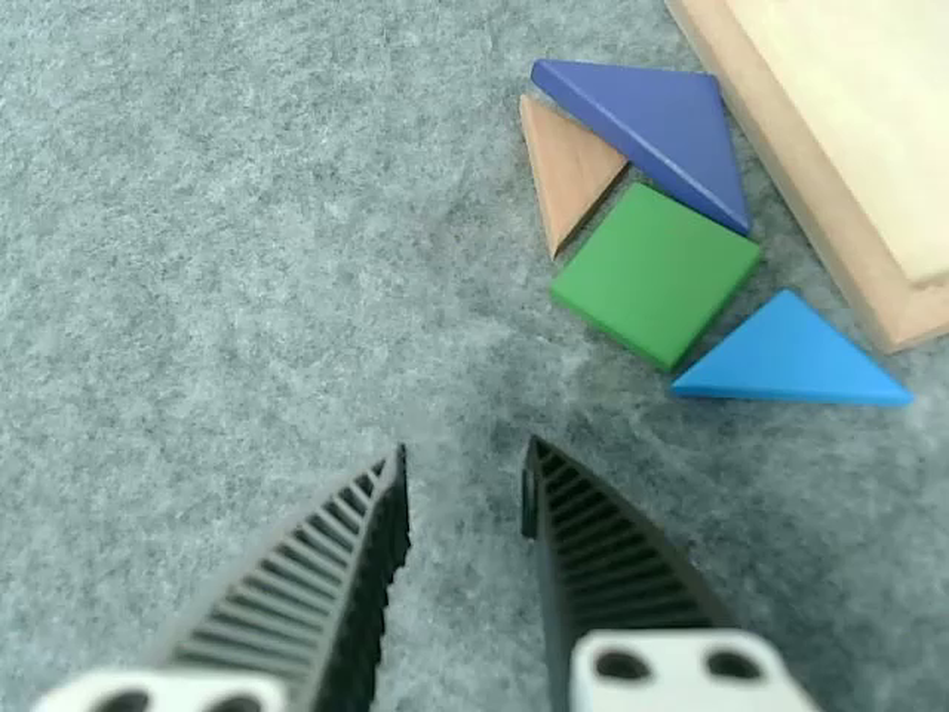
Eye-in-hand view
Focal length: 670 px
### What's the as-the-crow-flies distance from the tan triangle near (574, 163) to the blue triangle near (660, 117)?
2.2 centimetres

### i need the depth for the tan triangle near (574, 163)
16.5 centimetres

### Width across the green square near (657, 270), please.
3.2 centimetres

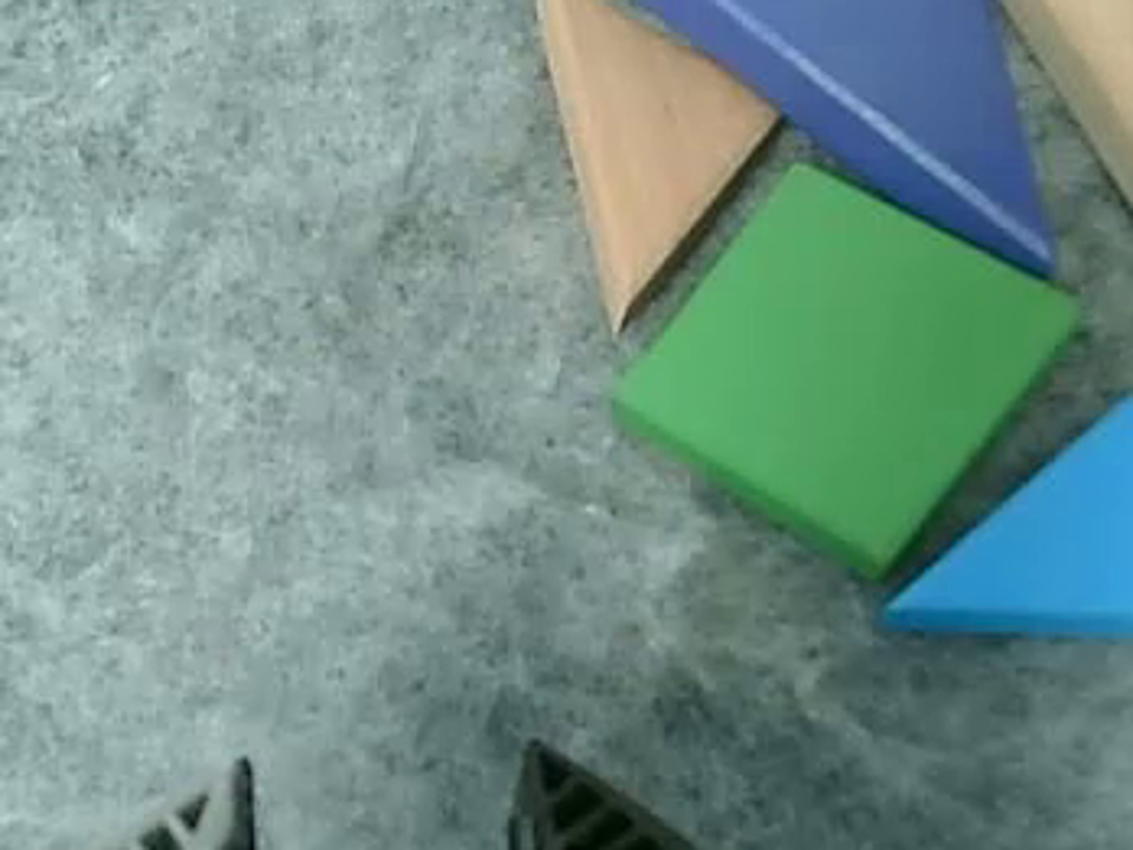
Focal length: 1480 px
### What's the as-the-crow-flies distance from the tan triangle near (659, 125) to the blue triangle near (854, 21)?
2.2 centimetres

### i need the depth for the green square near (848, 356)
14.8 centimetres

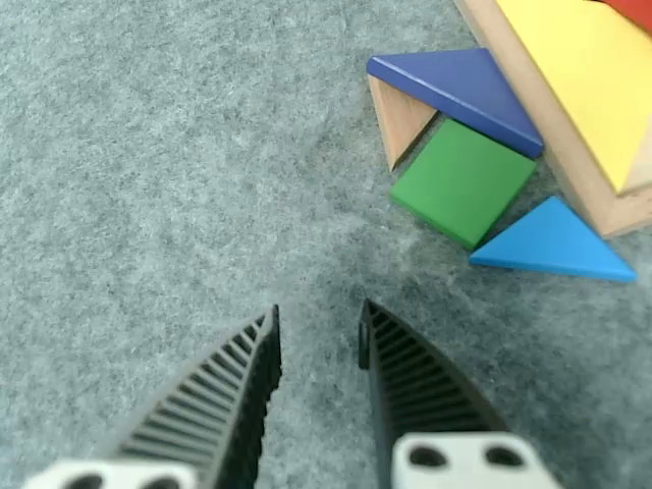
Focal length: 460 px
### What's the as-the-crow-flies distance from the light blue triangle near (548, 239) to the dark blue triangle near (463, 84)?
5.9 centimetres

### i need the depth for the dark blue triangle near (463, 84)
15.7 centimetres

